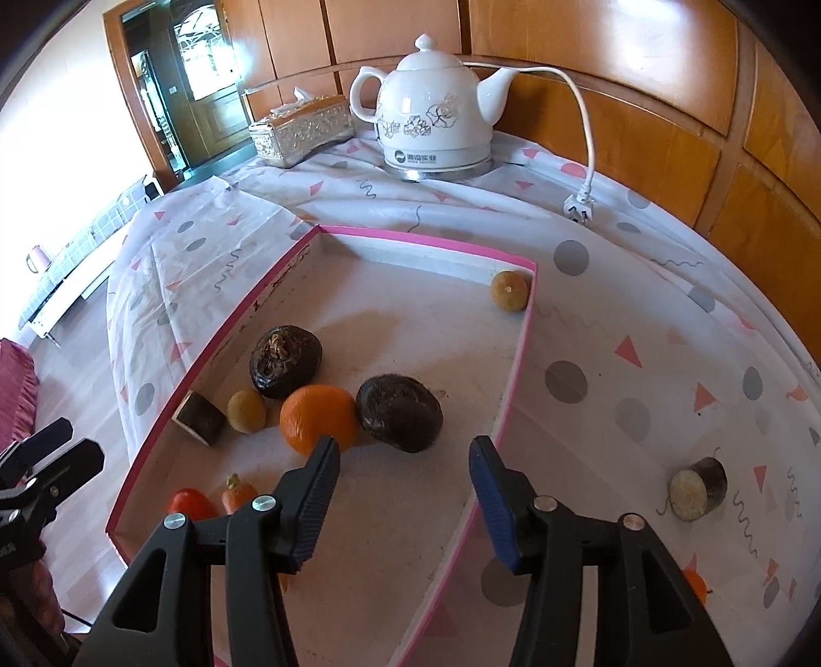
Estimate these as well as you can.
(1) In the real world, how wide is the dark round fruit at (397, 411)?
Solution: 0.043 m
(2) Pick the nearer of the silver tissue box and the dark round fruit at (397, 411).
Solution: the dark round fruit
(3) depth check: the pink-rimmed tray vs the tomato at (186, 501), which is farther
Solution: the pink-rimmed tray
